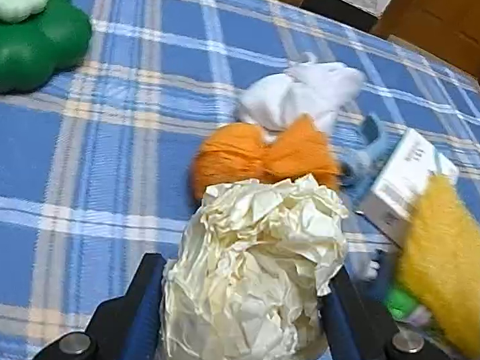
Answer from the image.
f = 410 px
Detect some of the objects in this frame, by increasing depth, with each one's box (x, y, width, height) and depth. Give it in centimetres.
1. green plastic object: [385, 285, 36, 36], 18.1 cm
2. orange yarn bundle: [190, 115, 150, 84], 19.3 cm
3. white box: [358, 129, 101, 117], 21.9 cm
4. white cloth: [238, 58, 127, 80], 22.4 cm

